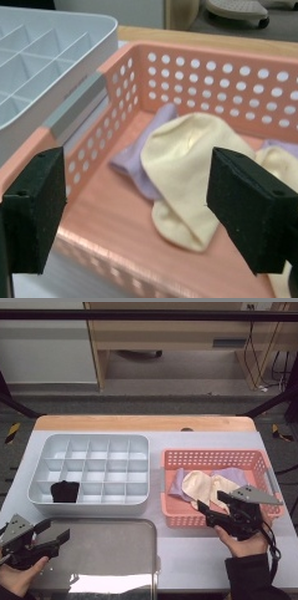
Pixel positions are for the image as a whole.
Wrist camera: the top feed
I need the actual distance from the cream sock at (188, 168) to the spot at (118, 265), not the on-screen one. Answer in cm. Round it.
11 centimeters
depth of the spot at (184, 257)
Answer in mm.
205 millimeters
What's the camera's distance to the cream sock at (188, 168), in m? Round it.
0.22 meters
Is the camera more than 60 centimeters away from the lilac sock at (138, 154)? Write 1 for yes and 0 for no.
0
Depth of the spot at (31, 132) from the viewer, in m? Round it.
0.23 meters
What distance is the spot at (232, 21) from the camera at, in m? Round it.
1.82 meters
